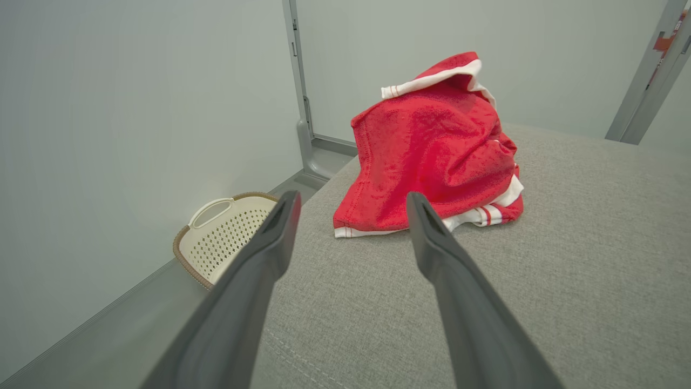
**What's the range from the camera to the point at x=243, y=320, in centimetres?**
6.2 cm

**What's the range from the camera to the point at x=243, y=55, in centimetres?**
59.1 cm

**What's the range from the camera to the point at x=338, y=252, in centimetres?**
24.8 cm

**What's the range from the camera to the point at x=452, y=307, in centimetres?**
6.6 cm

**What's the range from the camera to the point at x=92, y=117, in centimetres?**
40.4 cm

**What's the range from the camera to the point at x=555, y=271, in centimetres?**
20.6 cm

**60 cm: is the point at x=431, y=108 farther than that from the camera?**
no

